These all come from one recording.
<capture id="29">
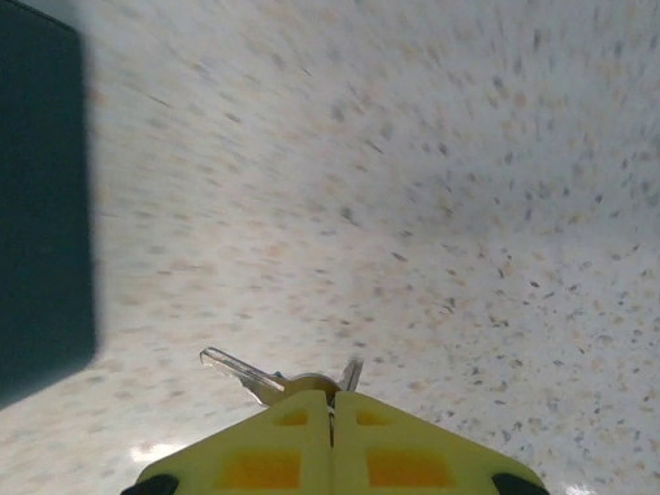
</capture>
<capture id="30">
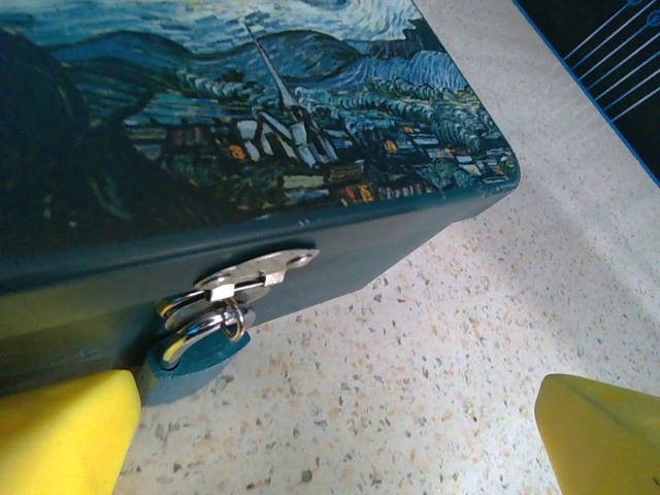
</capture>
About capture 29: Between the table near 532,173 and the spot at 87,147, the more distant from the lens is the spot at 87,147.
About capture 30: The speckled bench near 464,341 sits 177 millimetres from the camera.
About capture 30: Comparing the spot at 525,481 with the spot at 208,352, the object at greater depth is the spot at 525,481.
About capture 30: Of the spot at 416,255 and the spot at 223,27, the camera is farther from the spot at 416,255.
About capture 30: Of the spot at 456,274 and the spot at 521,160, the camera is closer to the spot at 456,274.
